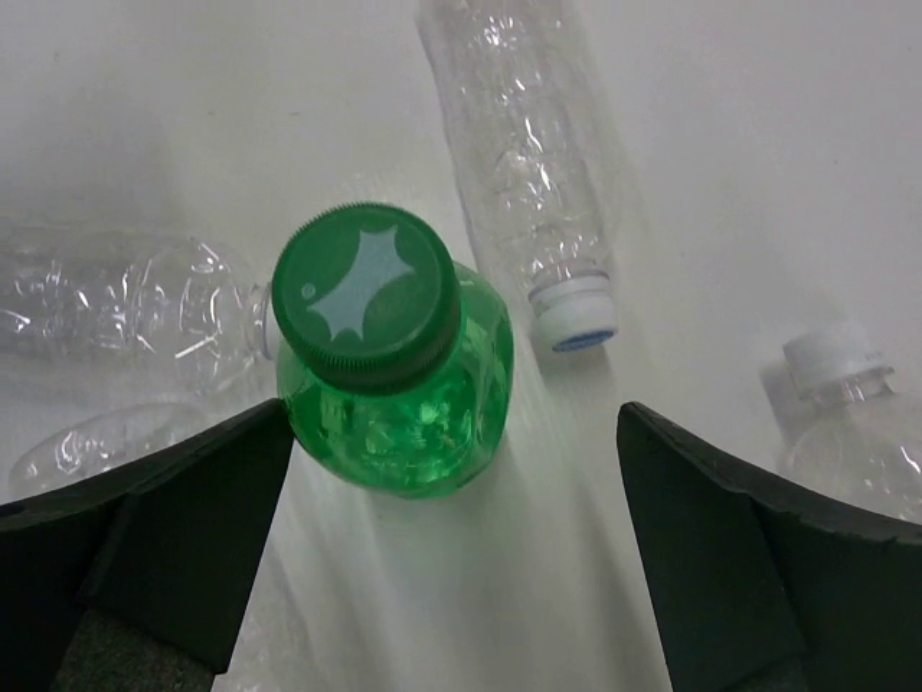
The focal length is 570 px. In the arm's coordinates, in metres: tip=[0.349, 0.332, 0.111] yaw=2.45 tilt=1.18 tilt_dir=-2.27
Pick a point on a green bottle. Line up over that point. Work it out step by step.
Green bottle: at (395, 352)
Going straight down, the gripper lands at: (451, 414)
Offset right in the picture ≈ -0.007 m
Offset up in the picture ≈ -0.002 m
Picture right, in the arm's axes = (cos(yaw), sin(yaw)) = (cos(2.45), sin(2.45)) = (-0.770, 0.638)
Picture up, in the arm's axes = (-sin(yaw), cos(yaw)) = (-0.638, -0.770)
Move = offset right · picture right + offset up · picture up = -0.007 · (-0.770, 0.638) + (-0.002) · (-0.638, -0.770) = (0.007, -0.003) m
Goal = tip + move = (0.349, 0.332) + (0.007, -0.003) = (0.356, 0.329) m
Distance to move = √(0.007² + (-0.003)²) = 0.008 m
Lined up to begin with (within 0.02 m)? 0.008 < 0.02, so yes
